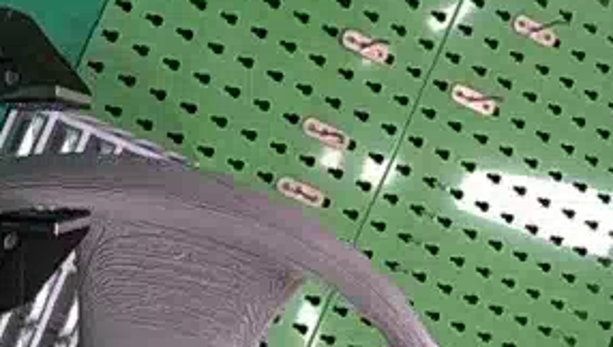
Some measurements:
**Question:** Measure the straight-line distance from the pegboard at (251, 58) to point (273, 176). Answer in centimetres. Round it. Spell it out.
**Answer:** Nineteen centimetres.

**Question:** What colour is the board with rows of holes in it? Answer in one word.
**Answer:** Green

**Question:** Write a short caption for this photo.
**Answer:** Curved object in front of a pegboard

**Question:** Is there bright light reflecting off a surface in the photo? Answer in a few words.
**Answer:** Yes, there are bright reflections.

